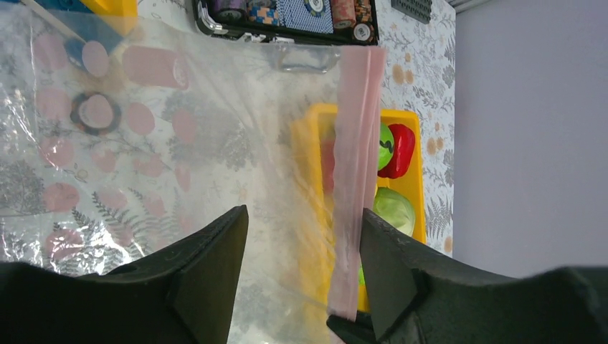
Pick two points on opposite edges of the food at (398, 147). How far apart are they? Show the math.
Actual span ≈ 8.6 cm
Edge pixels: (392, 178), (403, 125)
Apparent span = √((403 − 392)² + (178 − 125)²) = 54 px
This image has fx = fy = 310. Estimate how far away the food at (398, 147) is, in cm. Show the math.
Distance from the camera = focal length × actual span ÷ apparent span = 310 × 8.6 ÷ 54 = 49.4 cm
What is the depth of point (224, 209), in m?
0.362
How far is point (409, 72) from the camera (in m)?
0.624
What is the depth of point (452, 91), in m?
0.749
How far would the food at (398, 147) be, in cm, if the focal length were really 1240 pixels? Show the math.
Distance from the camera = focal length × actual span ÷ apparent span = 1240 × 8.6 ÷ 54 = 197.5 cm
